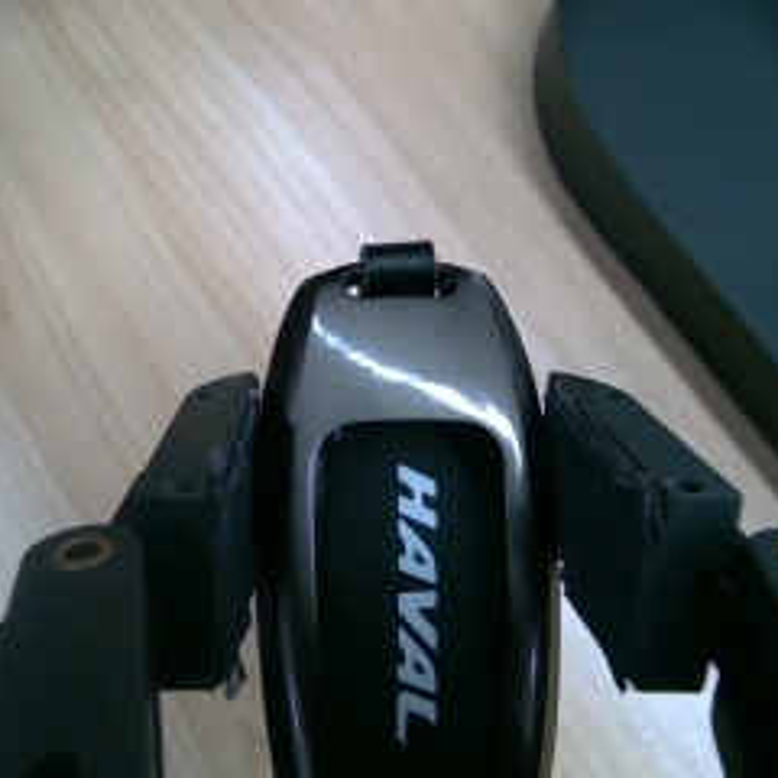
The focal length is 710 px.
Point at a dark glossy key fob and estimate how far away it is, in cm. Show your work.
Position in the image: (406, 607)
Edges: (261, 513), (540, 507)
Size in the image = sqrt((540 - 261)**2 + (513 - 507)**2) = 279 px
True size ~ 3.4 cm
Distance = focal length * true size / size in the image = 710 * 3.4 / 279 = 8.7 cm
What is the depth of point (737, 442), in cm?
20.3
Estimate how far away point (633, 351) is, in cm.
20.9
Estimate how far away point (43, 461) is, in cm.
20.7
